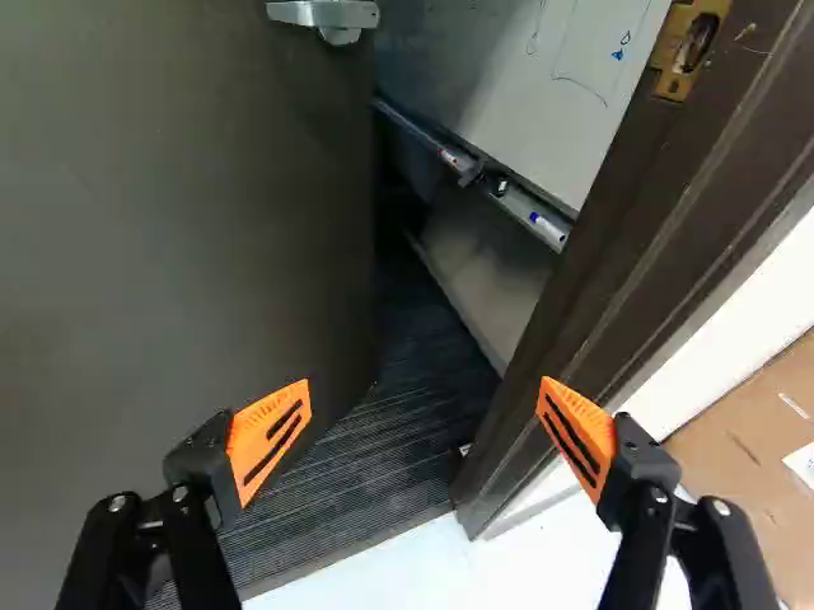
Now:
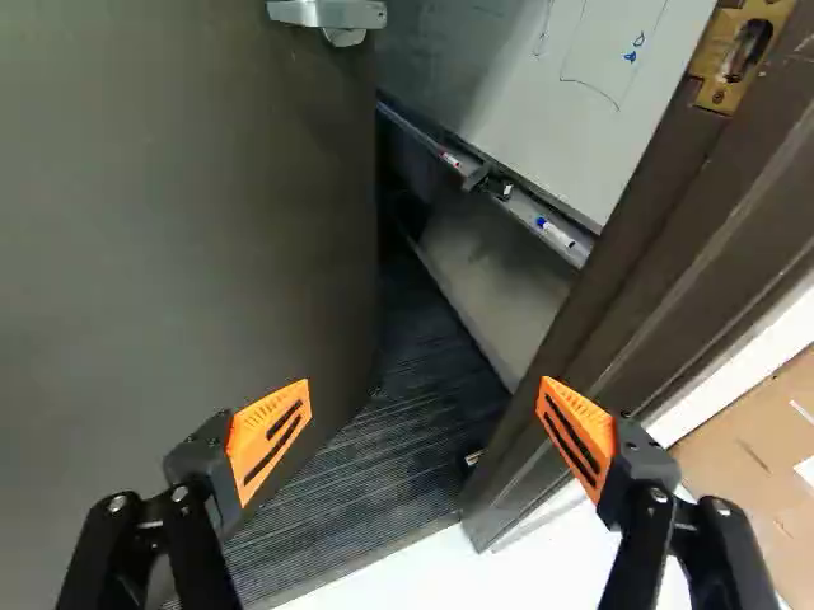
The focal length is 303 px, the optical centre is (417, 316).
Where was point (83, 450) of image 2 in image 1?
[89, 426]
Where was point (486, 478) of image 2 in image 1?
[476, 467]
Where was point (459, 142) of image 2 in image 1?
[457, 140]
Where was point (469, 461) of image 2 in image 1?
[463, 452]
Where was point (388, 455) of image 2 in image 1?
[385, 445]
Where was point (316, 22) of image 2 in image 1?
[311, 21]
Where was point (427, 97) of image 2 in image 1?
[426, 96]
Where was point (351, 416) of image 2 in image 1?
[349, 407]
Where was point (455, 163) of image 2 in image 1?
[452, 160]
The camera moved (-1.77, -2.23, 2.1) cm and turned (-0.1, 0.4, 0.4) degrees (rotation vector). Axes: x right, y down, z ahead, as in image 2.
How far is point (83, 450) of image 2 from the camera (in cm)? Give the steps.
In image 1: (89, 426)
Lens distortion: too large to triangulate
Depth by eye ≈ 41.2 cm
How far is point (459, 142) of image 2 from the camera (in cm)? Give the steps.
In image 1: (457, 140)
Lens distortion: small
With the camera's turn undone = (457, 140) rotated by (0.1, -0.4, -0.4) degrees = (454, 139)
Disparity in x = 454 − 459 = -5 px, too small to triangulate
Depth by eye ≈ 102.9 cm
